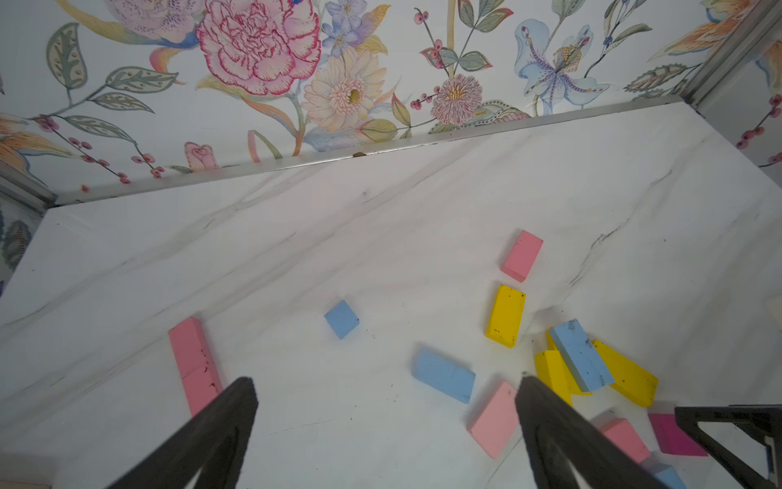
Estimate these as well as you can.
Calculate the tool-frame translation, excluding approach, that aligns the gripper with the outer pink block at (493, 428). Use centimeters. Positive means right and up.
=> 10.0, -18.1
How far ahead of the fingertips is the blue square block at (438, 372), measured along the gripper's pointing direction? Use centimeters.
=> 13.4
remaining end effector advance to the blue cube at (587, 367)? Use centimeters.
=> 12.3
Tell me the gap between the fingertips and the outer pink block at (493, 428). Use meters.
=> 0.228
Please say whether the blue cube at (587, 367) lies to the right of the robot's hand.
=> Yes
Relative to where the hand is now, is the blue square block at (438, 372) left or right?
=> right
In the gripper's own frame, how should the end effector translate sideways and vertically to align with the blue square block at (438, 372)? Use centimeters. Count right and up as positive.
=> 5.3, -15.8
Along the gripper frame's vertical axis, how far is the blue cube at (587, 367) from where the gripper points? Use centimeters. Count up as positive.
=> -13.9
